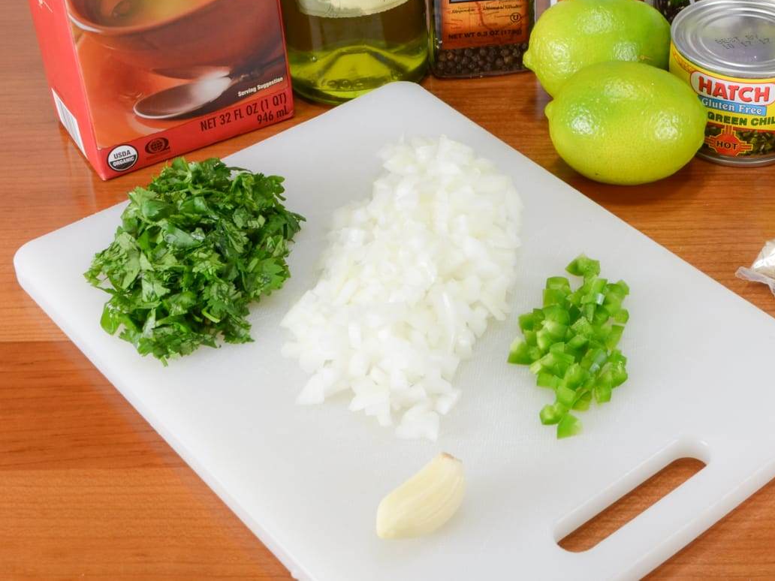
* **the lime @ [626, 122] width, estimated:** 52mm
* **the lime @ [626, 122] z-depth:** 805mm
